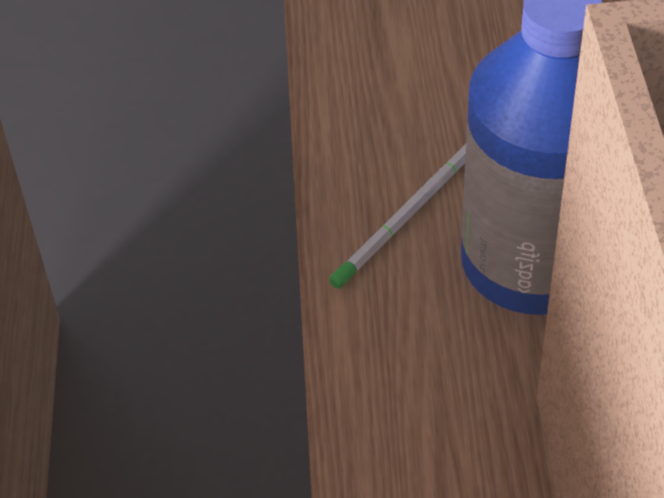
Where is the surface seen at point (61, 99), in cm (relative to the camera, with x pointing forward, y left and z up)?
(190.5, 35.1, 19.4)

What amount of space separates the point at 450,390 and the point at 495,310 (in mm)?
48

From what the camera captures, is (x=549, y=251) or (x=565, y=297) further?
(x=549, y=251)

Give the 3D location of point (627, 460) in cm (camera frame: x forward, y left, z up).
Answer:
(46.1, -9.3, -6.6)

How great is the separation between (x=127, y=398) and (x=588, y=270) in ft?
3.811

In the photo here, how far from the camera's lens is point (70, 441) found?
1.571 meters

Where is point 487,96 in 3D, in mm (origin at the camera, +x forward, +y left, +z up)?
(586, -62, 61)

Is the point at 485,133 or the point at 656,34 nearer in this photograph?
the point at 656,34

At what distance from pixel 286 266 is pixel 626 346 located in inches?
50.13

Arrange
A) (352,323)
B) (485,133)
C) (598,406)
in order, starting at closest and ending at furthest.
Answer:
(598,406) → (485,133) → (352,323)

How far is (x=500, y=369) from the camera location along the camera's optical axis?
638 mm

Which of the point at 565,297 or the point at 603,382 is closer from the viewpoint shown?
the point at 603,382

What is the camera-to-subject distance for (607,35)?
449mm

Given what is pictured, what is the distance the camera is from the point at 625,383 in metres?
0.453

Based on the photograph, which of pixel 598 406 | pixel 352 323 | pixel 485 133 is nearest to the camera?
pixel 598 406

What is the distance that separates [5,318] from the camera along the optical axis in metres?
1.390

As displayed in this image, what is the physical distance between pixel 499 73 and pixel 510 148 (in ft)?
0.099

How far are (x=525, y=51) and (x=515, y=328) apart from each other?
13.8 centimetres

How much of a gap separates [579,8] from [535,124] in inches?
1.86

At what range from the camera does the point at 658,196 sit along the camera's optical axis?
1.334 ft

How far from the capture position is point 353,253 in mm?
682

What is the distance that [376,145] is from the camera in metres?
0.726

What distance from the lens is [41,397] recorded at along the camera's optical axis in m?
1.536
